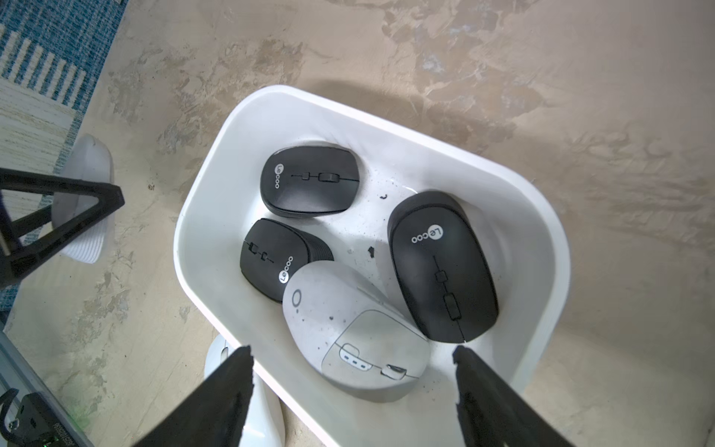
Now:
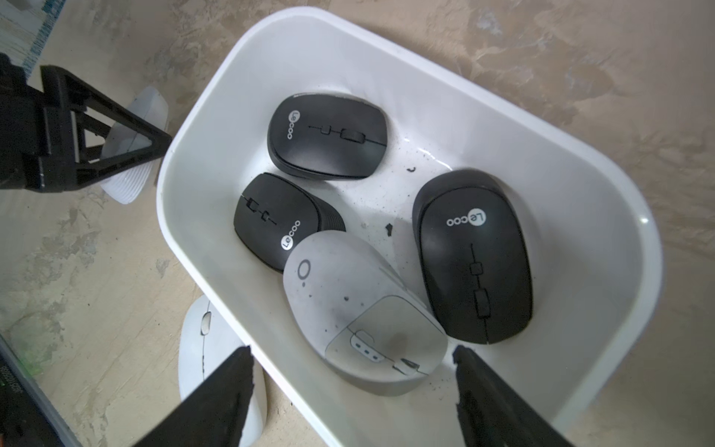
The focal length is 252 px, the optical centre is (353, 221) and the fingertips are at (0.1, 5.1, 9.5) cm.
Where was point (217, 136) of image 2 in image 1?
[218, 195]
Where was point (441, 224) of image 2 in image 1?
[407, 242]
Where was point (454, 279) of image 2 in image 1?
[426, 288]
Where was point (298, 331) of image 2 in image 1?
[299, 352]
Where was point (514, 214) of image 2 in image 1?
[469, 224]
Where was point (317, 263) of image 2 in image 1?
[306, 291]
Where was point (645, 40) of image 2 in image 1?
[562, 58]
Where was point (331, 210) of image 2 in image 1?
[319, 243]
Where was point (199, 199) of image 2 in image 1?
[209, 249]
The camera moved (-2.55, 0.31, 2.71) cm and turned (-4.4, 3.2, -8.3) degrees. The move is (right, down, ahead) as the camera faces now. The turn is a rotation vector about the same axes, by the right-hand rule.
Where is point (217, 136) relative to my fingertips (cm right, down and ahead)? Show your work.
In image 1: (218, 195)
Lens distortion: small, but non-square pixels can throw off triangulation
Depth ≈ 18.8 cm
Right of the camera ≈ -10.2 cm
Down from the camera ≈ -6.0 cm
Offset = (right, down, depth) - fingertips = (-10.2, -6.0, 18.8) - (0.1, 5.1, 9.5) = (-10.3, -11.1, 9.3) cm
Between the fingers? no
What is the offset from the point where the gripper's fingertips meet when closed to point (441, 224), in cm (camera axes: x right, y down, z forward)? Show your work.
In image 1: (407, 242)
Lens distortion: small
Without the rotation = (407, 242) rotated by (4.4, -3.2, 8.3) degrees = (390, 229)
Shift in x = 390 - 441 = -51 px
Pixels from centre = 390 - 353 = 37 px
Depth = (focal length * move right - pixels from centre * move ahead) / shift = (252 * (-2.55) - 37 * 2.71) / (-51) = (-642.6 - 100.27) / (-51) = -742.87 / (-51) = 14.6 cm
Right of the camera = (x - centre x) * depth / focal length = (441 - 353) * 14.6 / 252 = 5.1 cm
Down from the camera = (y - centre y) * depth / focal length = (224 - 221) * 14.6 / 252 = 0.2 cm
Offset = (right, down, depth) - fingertips = (5.1, 0.2, 14.6) - (0.1, 5.1, 9.5) = (5.0, -4.9, 5.1) cm
Between the fingers? no
